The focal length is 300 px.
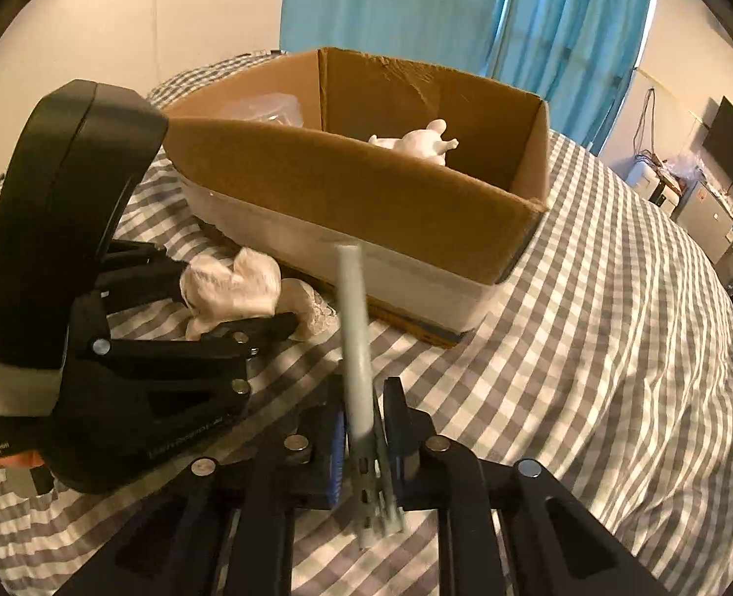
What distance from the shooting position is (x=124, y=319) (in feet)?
0.503

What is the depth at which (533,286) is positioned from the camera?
192mm

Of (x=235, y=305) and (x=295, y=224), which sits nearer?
(x=235, y=305)

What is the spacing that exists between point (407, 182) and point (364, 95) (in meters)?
0.215

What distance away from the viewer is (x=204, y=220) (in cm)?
19.3

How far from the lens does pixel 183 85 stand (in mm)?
386

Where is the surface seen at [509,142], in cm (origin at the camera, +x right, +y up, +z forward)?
(12.3, 13.5, 21.5)

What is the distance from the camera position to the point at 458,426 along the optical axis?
13.5cm

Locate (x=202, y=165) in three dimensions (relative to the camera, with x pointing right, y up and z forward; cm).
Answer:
(-9.4, 7.6, 14.3)

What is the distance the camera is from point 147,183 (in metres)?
0.212

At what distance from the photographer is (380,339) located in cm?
16.7

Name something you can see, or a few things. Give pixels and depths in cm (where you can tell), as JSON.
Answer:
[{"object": "green hanger", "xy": [356, 345]}, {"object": "white toy", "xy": [420, 143], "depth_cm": 19.9}]

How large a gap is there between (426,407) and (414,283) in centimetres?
6.1

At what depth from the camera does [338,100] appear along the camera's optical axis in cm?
26.2

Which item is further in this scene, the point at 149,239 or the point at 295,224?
the point at 149,239

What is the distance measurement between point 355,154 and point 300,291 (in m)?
0.073

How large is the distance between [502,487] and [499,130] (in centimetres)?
25.8
